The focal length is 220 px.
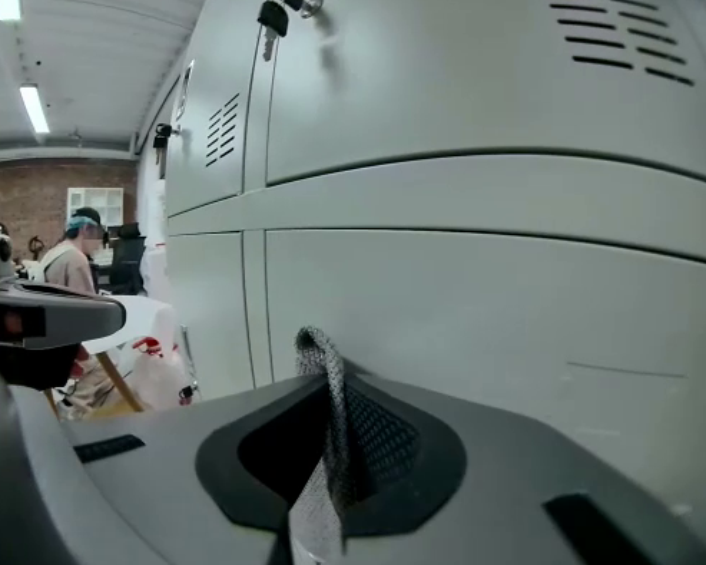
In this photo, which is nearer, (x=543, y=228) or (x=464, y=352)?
(x=543, y=228)

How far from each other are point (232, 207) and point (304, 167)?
0.289 feet

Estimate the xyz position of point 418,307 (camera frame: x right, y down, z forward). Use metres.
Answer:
(0.030, 0.012, 0.097)

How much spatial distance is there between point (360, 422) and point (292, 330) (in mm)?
78

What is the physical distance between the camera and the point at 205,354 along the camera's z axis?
0.852ft

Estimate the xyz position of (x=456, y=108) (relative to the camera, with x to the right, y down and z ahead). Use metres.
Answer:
(0.045, -0.072, 0.071)

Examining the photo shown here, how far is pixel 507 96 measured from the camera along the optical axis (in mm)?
59

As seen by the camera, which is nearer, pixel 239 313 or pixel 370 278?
pixel 370 278

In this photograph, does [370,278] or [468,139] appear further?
[370,278]

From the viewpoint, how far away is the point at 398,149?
8.7cm

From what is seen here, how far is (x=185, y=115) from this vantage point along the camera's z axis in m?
0.215

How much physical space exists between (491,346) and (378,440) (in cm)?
6.0

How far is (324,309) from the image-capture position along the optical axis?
0.417 feet

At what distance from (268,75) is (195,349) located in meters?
0.361

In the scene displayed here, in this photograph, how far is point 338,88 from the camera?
0.310ft

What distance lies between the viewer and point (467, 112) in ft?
0.226

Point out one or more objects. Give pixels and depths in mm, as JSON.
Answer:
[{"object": "grey cloth", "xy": [321, 370], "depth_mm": 118}]

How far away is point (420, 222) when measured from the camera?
0.296ft
